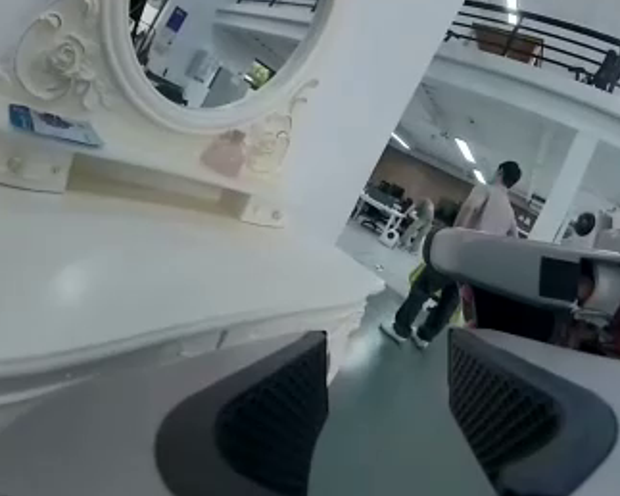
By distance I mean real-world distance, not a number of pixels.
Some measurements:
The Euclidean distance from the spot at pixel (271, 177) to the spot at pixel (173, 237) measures 39.4 cm.
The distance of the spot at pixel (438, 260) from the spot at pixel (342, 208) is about 112.3 cm.
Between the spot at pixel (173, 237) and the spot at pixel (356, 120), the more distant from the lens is the spot at pixel (356, 120).
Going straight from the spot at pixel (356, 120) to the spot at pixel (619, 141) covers 274.3 cm.
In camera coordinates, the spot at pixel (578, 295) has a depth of 10.6 cm.
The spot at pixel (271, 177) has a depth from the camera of 84.0 cm.
